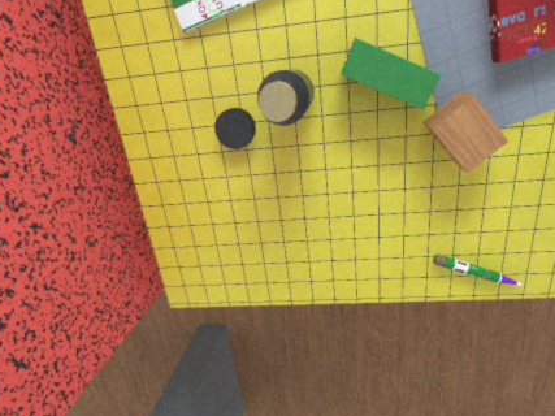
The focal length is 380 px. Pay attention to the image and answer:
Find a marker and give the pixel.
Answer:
(472, 269)

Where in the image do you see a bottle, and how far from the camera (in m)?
(283, 96), 0.311 m

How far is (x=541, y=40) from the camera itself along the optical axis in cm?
34.8

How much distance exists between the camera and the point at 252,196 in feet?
1.530

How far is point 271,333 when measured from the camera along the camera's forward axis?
129.2 centimetres

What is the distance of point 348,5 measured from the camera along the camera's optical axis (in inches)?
15.20

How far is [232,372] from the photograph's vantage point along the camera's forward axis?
4.344 ft

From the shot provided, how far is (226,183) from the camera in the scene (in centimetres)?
46.6

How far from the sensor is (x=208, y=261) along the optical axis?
19.94 inches

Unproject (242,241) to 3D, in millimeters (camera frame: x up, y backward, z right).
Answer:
(-46, -489, -44)

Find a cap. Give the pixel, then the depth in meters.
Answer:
(234,128), 0.425 meters

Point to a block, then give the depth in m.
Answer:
(390, 73), 0.356 m

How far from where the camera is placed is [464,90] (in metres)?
0.390

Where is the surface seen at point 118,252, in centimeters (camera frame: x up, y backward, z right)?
(-6.3, -51.4, -21.1)
